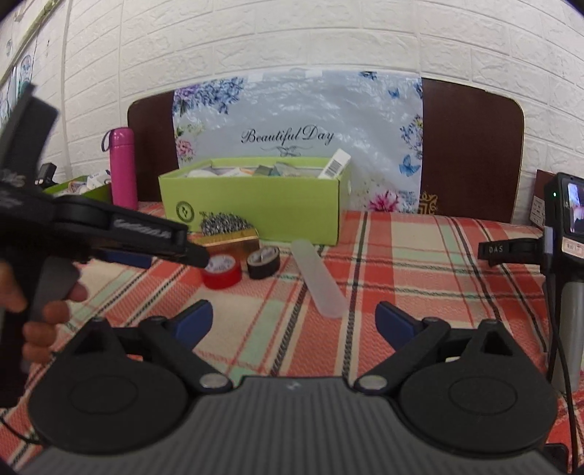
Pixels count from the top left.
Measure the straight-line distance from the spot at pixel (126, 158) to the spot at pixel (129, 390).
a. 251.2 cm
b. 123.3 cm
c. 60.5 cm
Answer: c. 60.5 cm
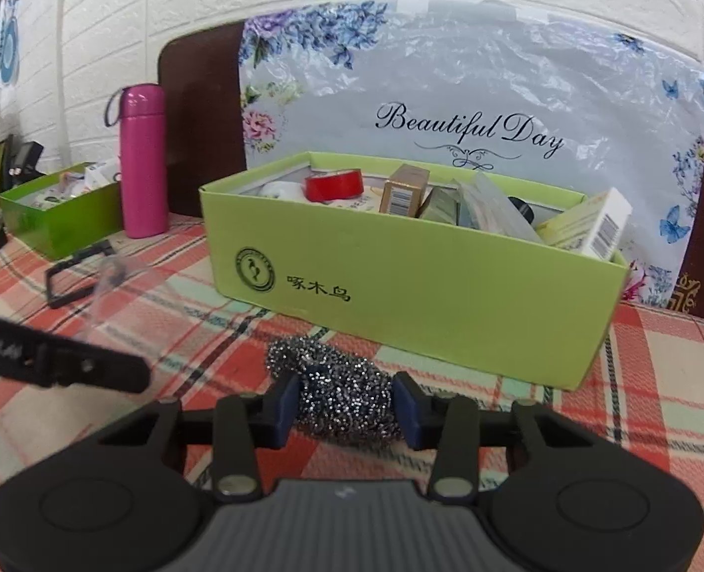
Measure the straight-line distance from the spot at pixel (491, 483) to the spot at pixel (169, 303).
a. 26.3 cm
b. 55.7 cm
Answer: a. 26.3 cm
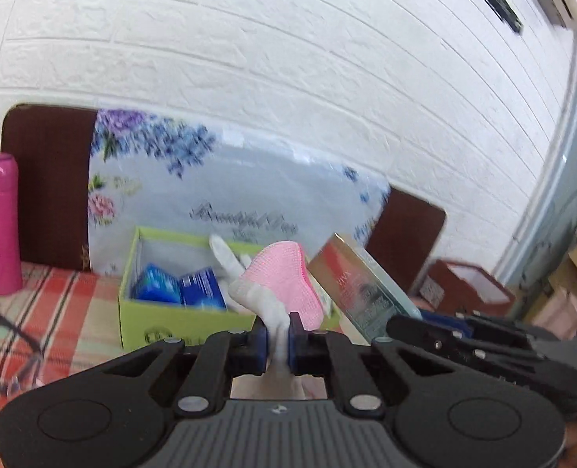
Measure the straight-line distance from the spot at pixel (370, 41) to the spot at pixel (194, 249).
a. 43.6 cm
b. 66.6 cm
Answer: a. 43.6 cm
